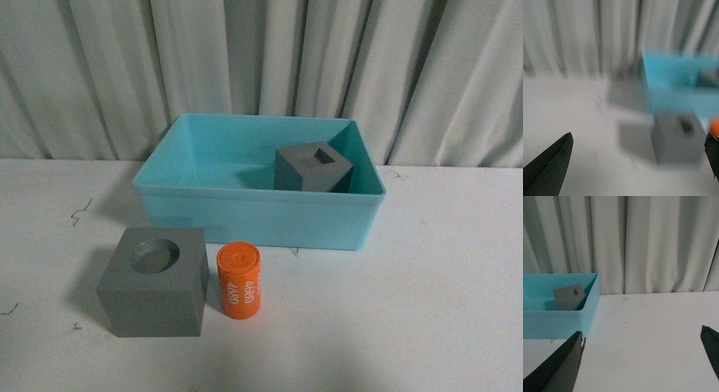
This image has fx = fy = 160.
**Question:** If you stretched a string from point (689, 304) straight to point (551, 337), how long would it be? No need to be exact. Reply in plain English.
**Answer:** The direct distance between point (689, 304) and point (551, 337) works out to 466 mm.

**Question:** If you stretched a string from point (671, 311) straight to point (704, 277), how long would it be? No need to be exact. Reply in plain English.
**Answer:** The direct distance between point (671, 311) and point (704, 277) works out to 196 mm.

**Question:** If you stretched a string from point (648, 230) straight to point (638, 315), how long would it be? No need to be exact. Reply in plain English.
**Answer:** The direct distance between point (648, 230) and point (638, 315) works out to 275 mm.

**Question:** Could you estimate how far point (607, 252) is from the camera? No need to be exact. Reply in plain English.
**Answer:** Point (607, 252) sits 564 mm from the camera.

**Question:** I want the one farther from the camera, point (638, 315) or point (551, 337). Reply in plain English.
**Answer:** Measured from the camera, the farther of point (638, 315) and point (551, 337) is point (638, 315).

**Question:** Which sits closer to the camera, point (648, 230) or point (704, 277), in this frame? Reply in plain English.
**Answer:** In the depth comparison of point (648, 230) and point (704, 277), the closer one is point (648, 230).

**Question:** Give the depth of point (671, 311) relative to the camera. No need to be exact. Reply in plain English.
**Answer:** The camera sees point (671, 311) at a depth of 552 mm.

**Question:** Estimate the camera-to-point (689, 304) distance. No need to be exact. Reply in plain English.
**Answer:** The range from the camera to point (689, 304) is 582 mm.

